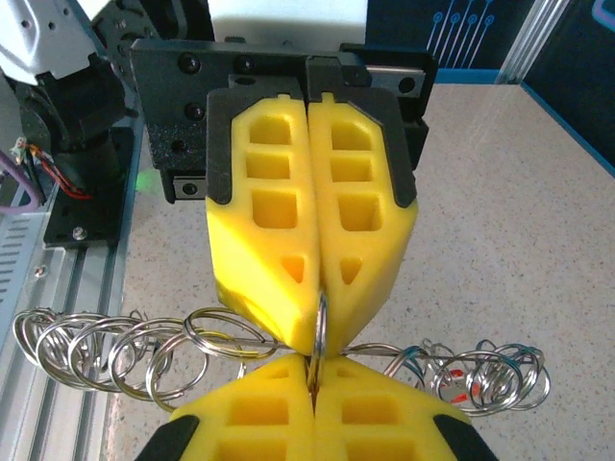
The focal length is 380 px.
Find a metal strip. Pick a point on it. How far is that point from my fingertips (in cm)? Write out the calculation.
Where the fingertips would meet: at (314, 374), depth ≈ 9.3 cm
Metal strip: at (524, 52), depth ≈ 76.9 cm
Ahead = object depth - fingertip depth = 76.9 - 9.3 = 67.6 cm
Right of the fingertips ≈ 44.3 cm
Down from the fingertips ≈ -41.1 cm
Straight-line distance = √(ahead² + right² + down²) = √(67.6² + 44.3² + (-41.1)²) = 90.7 cm
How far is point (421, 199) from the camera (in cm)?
49.9
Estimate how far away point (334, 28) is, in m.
0.128
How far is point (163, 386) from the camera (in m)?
0.312
